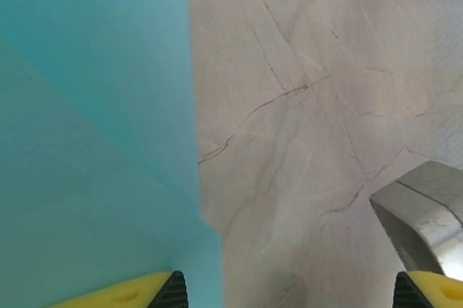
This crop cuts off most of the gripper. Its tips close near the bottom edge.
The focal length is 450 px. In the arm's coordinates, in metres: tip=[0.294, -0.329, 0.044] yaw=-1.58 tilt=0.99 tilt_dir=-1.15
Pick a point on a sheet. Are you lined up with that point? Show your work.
Sheet: pixel (41, 147)
Where the gripper would land if lowered vertically: (201, 266)
Gap right in the picture ≈ -0.035 m
Gap up in the picture ≈ 0.034 m
Picture right, in the arm's axes = (cos(yaw), sin(yaw)) = (cos(-1.58), sin(-1.58)) = (-0.009, -1.000)
Picture up, in the arm's axes = (-sin(yaw), cos(yaw)) = (1.000, -0.009)
Move = gap right × picture right + gap up × picture up = -0.035 × (-0.009, -1.000) + 0.034 × (1.000, -0.009) = (0.034, 0.035) m
Target = tip + move = (0.294, -0.329) + (0.034, 0.035) = (0.328, -0.294) m
Distance to move = √(0.034² + 0.035²) = 0.049 m
Lined up (within 0.02 m)? 0.049 ≥ 0.02, so no
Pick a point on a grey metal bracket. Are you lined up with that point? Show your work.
Grey metal bracket: pixel (440, 220)
Where the gripper would land if lowered vertically: (201, 266)
Gap right in the picture ≈ 0.025 m
Gap up in the picture ≈ 0.014 m
Picture right, in the arm's axes = (cos(yaw), sin(yaw)) = (cos(-1.58), sin(-1.58)) = (-0.009, -1.000)
Picture up, in the arm's axes = (-sin(yaw), cos(yaw)) = (1.000, -0.009)
Move = gap right × picture right + gap up × picture up = 0.025 × (-0.009, -1.000) + 0.014 × (1.000, -0.009) = (0.014, -0.025) m
Target = tip + move = (0.294, -0.329) + (0.014, -0.025) = (0.308, -0.354) m
Distance to move = √(0.014² + (-0.025)²) = 0.029 m
Lined up (within 0.02 m)? 0.029 ≥ 0.02, so no
